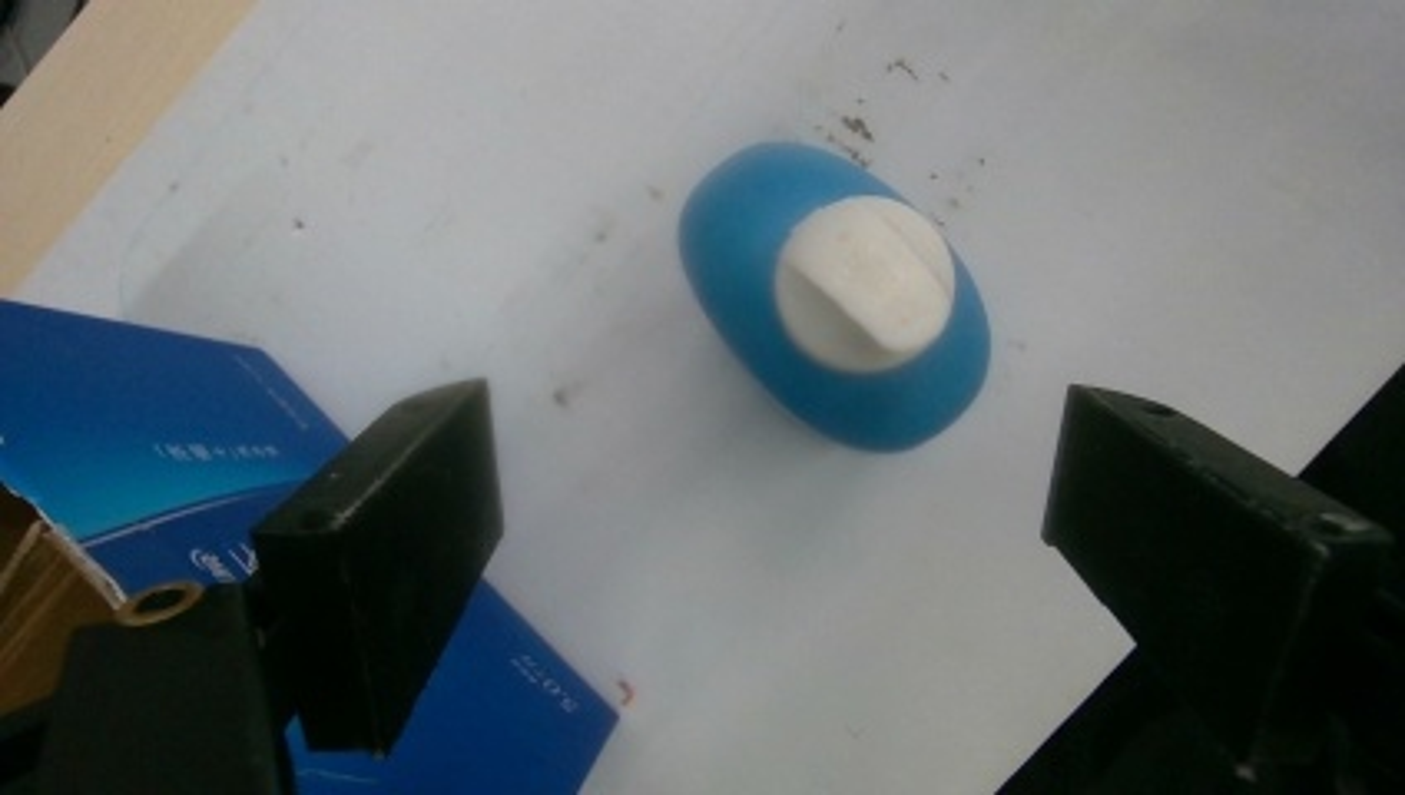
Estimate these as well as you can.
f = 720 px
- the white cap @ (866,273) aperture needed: 31 mm.
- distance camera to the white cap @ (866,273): 123 mm.
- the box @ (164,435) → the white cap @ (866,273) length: 234 mm.
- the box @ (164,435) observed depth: 233 mm.
